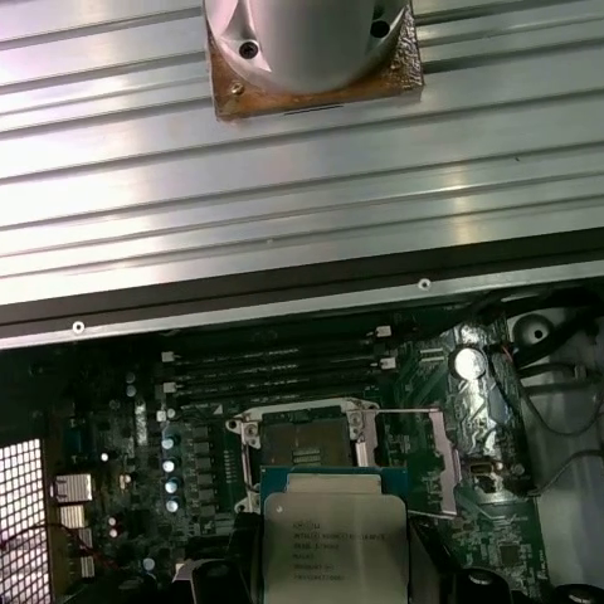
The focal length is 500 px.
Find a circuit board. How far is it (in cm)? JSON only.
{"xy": [147, 405], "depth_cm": 34.4}
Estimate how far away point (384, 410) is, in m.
0.327
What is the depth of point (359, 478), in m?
0.159
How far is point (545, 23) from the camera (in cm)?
37.5
